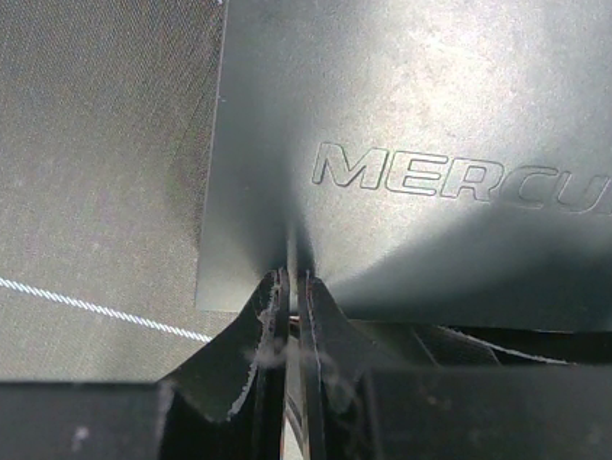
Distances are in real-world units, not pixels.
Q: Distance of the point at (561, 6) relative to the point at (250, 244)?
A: 8.8 cm
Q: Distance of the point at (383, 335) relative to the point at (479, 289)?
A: 3.0 cm
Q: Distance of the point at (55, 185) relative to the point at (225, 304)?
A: 5.7 cm
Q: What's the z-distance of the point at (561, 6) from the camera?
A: 11.5 cm
